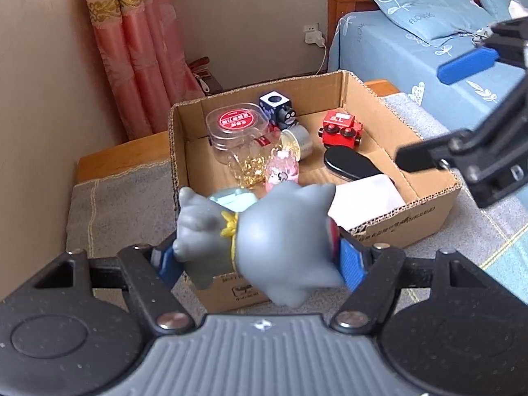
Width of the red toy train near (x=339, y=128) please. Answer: roughly 5.0 centimeters
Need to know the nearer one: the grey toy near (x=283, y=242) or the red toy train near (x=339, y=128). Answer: the grey toy
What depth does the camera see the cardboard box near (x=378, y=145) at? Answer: roughly 37.4 centimeters
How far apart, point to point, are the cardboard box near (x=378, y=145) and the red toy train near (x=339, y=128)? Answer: roughly 6.0 centimeters
